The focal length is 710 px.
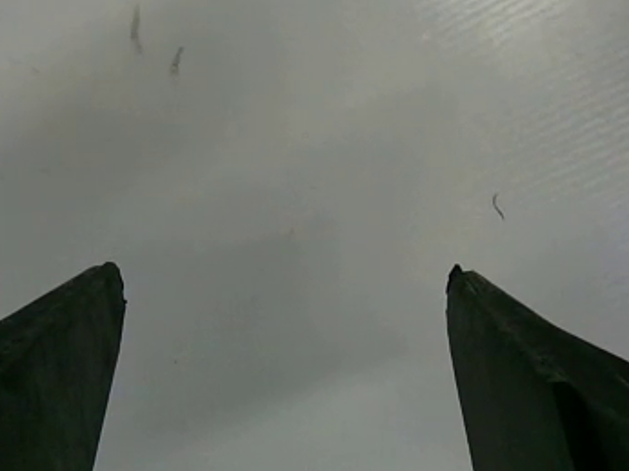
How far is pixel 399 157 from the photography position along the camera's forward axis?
24.2 cm

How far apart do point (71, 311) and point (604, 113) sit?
0.185m

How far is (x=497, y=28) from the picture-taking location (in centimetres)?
22.7

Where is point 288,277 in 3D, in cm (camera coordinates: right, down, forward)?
(-0.9, 1.5, 25.8)

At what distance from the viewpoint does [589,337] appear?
25.6cm

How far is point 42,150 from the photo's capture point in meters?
0.251

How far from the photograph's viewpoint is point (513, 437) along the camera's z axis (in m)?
0.106

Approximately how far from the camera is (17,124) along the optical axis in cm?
24.9

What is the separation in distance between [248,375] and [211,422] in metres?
0.026

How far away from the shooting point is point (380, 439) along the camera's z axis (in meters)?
0.275

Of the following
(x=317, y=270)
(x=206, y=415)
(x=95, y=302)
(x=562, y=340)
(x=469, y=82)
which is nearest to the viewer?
(x=562, y=340)

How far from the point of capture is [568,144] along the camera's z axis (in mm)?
236

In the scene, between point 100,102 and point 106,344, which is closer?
point 106,344

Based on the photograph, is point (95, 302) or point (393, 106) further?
point (393, 106)

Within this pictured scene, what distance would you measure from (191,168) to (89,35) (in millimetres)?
56

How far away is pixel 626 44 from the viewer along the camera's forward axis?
0.225 meters

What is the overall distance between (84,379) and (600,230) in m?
0.184

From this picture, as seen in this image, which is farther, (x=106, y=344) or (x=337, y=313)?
(x=337, y=313)

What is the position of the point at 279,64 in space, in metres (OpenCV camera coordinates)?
(-0.012, -0.057, 0.236)

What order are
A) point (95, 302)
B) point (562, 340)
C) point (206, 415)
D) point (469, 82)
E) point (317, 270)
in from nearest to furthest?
point (562, 340) → point (95, 302) → point (469, 82) → point (317, 270) → point (206, 415)

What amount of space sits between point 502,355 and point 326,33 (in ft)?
0.493

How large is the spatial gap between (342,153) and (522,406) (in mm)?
152

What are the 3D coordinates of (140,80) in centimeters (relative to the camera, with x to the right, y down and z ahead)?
(-5.9, -5.3, 24.1)
